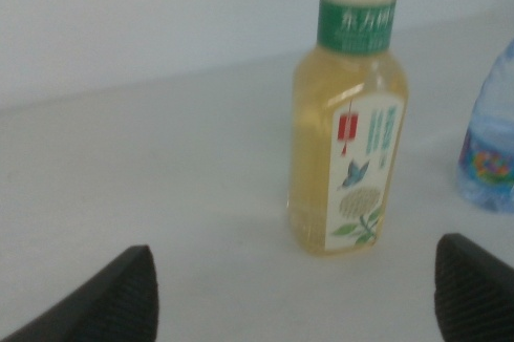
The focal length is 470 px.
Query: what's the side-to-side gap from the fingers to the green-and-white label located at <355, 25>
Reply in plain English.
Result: That's 3.1cm to the right.
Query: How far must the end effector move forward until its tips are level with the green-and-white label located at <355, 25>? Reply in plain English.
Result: Something like 14.1cm.
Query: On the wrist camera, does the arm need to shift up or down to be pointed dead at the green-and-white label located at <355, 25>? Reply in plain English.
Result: I'd say up.
